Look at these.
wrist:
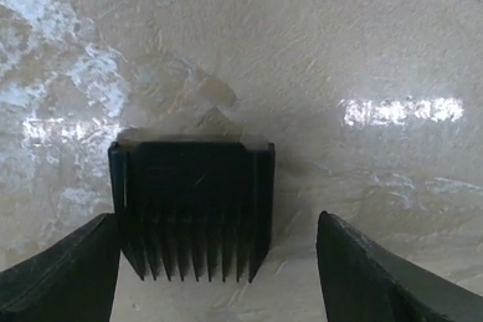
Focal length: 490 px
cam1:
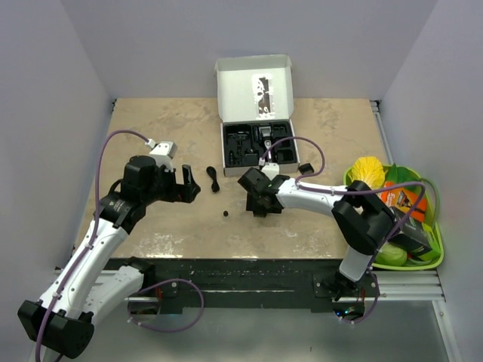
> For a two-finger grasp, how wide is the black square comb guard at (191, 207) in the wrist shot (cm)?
4.9
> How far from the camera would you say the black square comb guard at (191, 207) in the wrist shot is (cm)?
14.9
